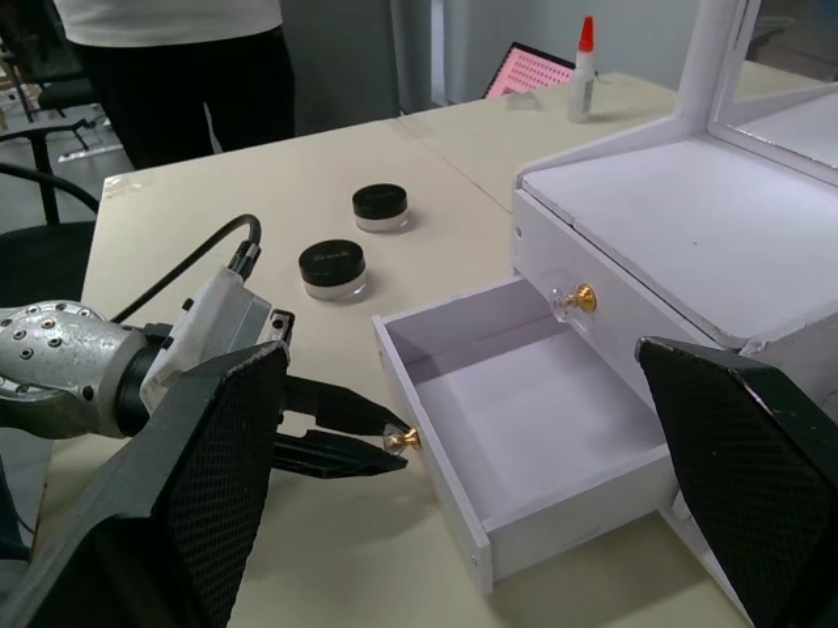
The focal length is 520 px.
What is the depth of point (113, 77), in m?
0.875
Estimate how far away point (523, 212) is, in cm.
28.8
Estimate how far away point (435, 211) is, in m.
0.524
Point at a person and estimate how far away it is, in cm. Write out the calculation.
Location: (172, 54)
Opposite edges: (93, 86), (285, 48)
Size in the image = sqrt((285 - 93)^2 + (86 - 48)^2) = 196 px
Physical size: about 33.8 cm
Depth = focal length * physical size / size in the image = 520 * 33.8 / 196 = 89.7 cm
